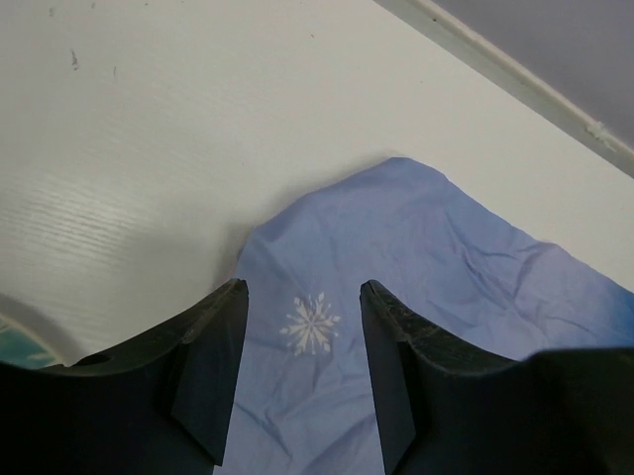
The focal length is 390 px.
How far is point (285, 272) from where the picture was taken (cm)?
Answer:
23.8 cm
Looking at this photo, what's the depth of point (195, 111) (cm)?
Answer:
23.6 cm
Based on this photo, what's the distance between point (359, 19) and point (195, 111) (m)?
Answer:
0.142 m
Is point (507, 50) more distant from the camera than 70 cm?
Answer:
no
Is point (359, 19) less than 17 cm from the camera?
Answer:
no
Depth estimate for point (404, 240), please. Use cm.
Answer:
28.1 cm
